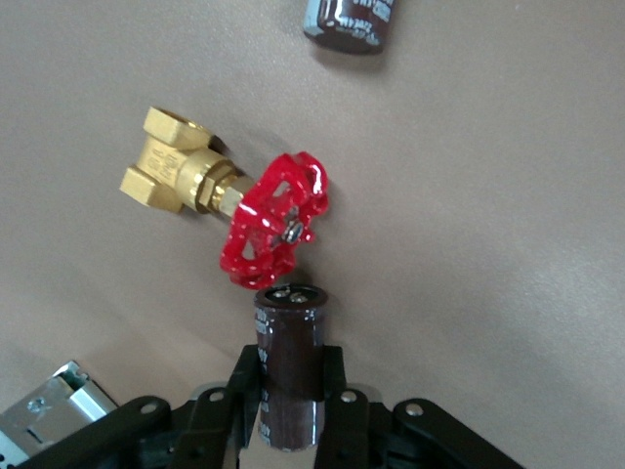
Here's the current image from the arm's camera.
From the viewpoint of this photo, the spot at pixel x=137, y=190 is 13.8 cm away.
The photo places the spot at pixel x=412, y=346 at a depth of 16.7 cm.
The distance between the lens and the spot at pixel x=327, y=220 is 15.9 cm.
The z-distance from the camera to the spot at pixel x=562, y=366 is 16.4 cm.
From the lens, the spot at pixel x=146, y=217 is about 16.5 cm away.
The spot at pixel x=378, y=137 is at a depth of 15.1 cm.
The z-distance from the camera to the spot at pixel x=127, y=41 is 15.1 cm.
